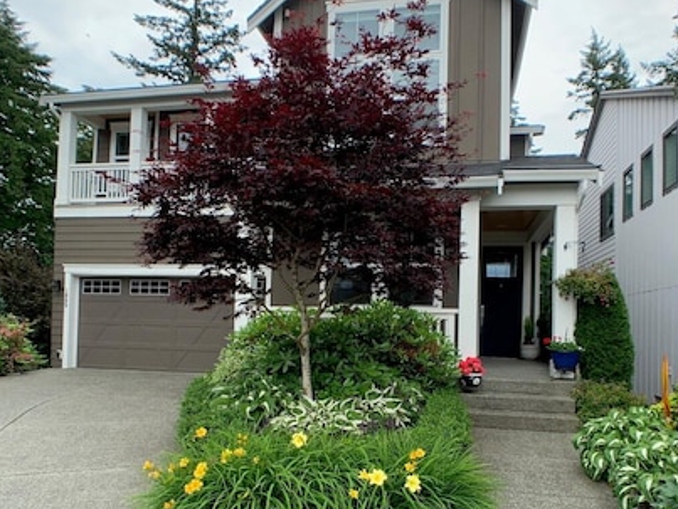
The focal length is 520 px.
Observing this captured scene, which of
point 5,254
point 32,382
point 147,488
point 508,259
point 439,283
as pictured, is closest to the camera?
point 147,488

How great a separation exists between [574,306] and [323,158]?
183 inches

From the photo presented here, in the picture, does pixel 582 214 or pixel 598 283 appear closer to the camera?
pixel 598 283

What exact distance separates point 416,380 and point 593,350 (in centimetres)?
322

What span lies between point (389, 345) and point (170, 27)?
2302 cm

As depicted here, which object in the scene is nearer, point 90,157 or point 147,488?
point 147,488

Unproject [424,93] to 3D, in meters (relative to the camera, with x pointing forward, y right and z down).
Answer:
(5.19, 0.83, -1.53)

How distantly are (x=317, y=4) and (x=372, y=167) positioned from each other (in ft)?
21.3

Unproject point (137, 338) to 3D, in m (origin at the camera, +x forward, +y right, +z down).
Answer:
(10.67, -4.14, 1.76)

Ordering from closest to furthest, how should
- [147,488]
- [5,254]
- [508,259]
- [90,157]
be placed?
[147,488]
[508,259]
[5,254]
[90,157]

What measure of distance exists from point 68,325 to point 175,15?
18405 mm

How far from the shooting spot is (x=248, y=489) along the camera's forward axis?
121 inches

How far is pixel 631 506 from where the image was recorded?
3350 millimetres

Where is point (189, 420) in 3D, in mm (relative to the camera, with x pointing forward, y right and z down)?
(4932, -1446, 1624)

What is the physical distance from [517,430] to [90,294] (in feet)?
29.6

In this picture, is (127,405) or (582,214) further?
(582,214)

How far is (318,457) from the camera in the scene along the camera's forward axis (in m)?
3.40

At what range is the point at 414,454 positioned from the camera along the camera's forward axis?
10.6 feet

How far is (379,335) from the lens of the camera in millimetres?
6315

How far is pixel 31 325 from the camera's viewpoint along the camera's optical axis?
11.5 m

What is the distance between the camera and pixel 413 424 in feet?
16.1

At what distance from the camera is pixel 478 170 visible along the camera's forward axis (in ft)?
26.3

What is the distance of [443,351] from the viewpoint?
6222 mm
